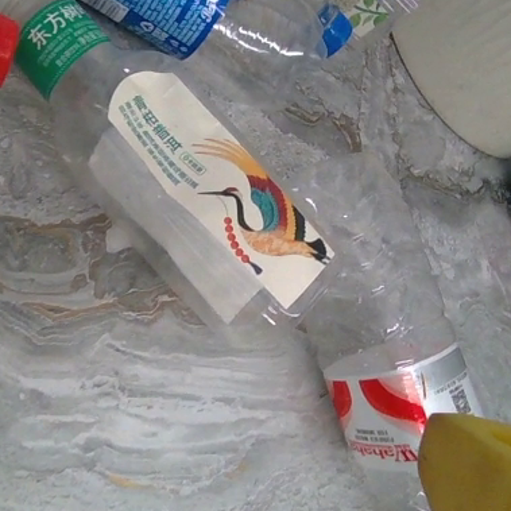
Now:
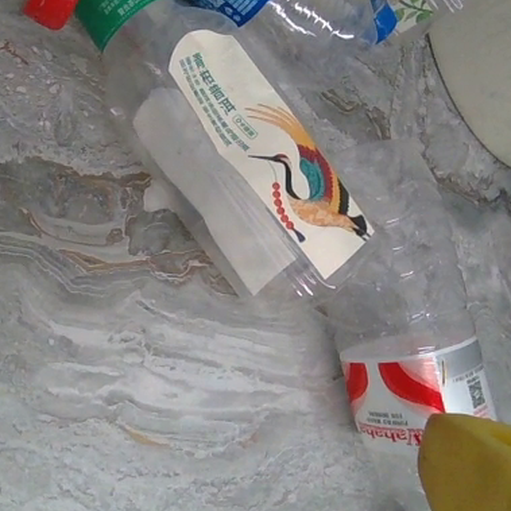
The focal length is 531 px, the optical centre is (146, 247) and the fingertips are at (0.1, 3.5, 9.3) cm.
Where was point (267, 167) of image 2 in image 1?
[217, 203]
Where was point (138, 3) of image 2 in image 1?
[74, 53]
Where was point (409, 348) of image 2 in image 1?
[387, 363]
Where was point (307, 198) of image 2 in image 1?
[261, 229]
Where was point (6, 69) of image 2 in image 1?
out of view
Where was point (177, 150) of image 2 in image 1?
[126, 195]
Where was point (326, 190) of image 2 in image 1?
[281, 218]
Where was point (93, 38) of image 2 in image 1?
[38, 89]
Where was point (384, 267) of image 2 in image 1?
[354, 284]
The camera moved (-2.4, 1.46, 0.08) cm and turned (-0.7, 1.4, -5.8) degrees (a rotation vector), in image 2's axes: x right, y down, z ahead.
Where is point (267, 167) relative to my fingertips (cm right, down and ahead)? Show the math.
In image 1: (217, 203)
Lens distortion: small
Corrected for the turn = (217, 203) rotated by (0.7, -1.4, 5.8) degrees = (208, 203)
Disparity in x = 208 - 267 = -59 px
Pixels from centre = 208 - 146 = 62 px
Depth = (focal length × move right - pixels from centre × move ahead) / disparity = (531 × (-2.4) - 62 × 0.08) / (-59) = (-1274.4 - 4.96) / (-59) = -1279.36 / (-59) = 21.7 cm
Right of the camera = (x - centre x) × depth / focal length = (267 - 146) × 21.7 / 531 = 4.9 cm
Down from the camera = (y - centre y) × depth / focal length = (167 - 247) × 21.7 / 531 = -3.3 cm
Offset = (right, down, depth) - fingertips = (4.9, -3.3, 21.7) - (0.1, 3.5, 9.3) = (4.8, -6.8, 12.4) cm
Between the fingers? no
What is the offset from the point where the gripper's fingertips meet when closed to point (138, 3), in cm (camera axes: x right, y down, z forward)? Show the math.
In image 1: (74, 53)
Lens distortion: small
Corrected for the turn = (74, 53) rotated by (0.7, -1.4, 5.8) degrees = (81, 38)
Disparity in x = 81 - 138 = -57 px
Pixels from centre = 81 - 146 = -65 px
Depth = (focal length × move right - pixels from centre × move ahead) / disparity = (531 × (-2.4) - (-65) × 0.08) / (-57) = (-1274.4 - (-5.2)) / (-57) = -1269.2 / (-57) = 22.3 cm
Right of the camera = (x - centre x) × depth / focal length = (138 - 146) × 22.3 / 531 = -0.3 cm
Down from the camera = (y - centre y) × depth / focal length = (3 - 247) × 22.3 / 531 = -10.2 cm
Offset = (right, down, depth) - fingertips = (-0.3, -10.2, 22.3) - (0.1, 3.5, 9.3) = (-0.4, -13.7, 13.0) cm
Between the fingers? no
